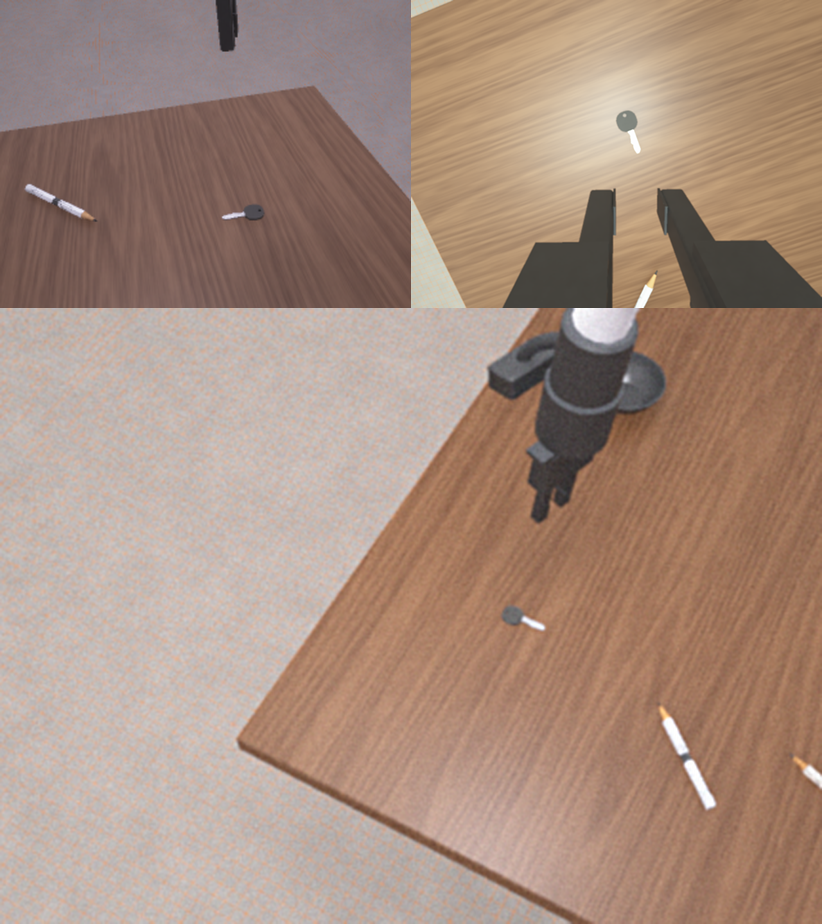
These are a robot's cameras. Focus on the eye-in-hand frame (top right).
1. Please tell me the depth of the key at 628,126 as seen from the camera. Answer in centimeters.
36 centimeters
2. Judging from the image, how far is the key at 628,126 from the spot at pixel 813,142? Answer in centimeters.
22 centimeters
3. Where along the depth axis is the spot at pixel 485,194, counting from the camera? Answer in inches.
15 inches
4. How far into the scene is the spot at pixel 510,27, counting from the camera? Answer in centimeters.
35 centimeters
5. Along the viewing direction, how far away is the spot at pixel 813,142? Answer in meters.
0.37 meters
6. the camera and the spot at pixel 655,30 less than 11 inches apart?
no
